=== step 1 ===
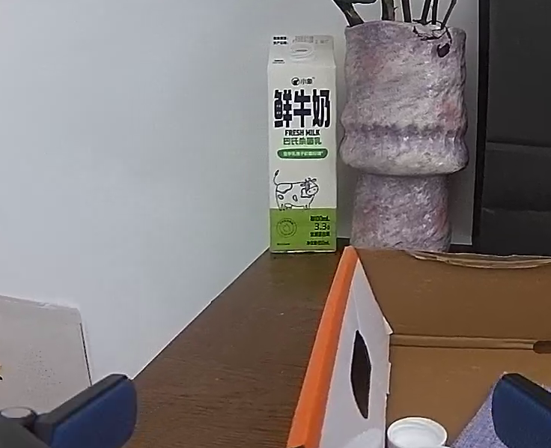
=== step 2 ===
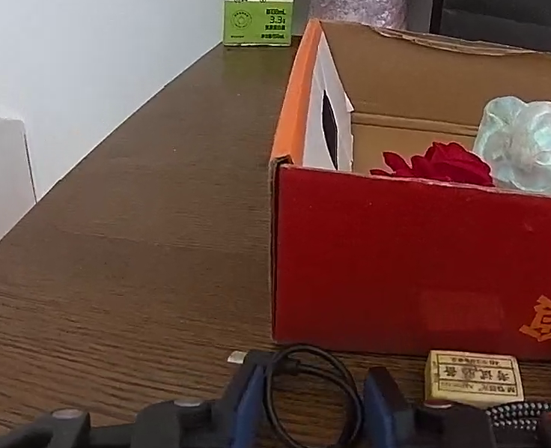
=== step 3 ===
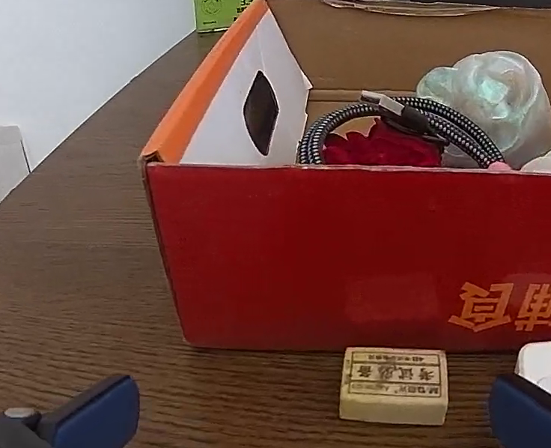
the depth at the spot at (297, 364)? I'd say 17.8 centimeters.
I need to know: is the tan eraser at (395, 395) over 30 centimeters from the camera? no
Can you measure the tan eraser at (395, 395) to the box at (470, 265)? About 4.2 centimeters.
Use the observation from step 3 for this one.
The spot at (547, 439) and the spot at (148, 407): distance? It comes to 11.8 centimeters.
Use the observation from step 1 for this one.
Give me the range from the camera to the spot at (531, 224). It's about 50.5 centimeters away.
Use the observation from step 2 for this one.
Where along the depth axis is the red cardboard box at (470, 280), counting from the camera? The red cardboard box at (470, 280) sits about 16.6 centimeters away.
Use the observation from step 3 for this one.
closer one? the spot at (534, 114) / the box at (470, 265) The box at (470, 265) is closer.
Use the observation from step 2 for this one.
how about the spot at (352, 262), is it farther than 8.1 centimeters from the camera yes
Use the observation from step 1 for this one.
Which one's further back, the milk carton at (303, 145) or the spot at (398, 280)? The milk carton at (303, 145) sits farther back.
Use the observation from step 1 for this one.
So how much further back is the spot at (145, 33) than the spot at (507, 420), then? The spot at (145, 33) is farther by 58.7 centimeters.
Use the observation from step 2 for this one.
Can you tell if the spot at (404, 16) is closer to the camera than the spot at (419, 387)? no
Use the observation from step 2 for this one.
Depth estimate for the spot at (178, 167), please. 31.9 centimeters from the camera.
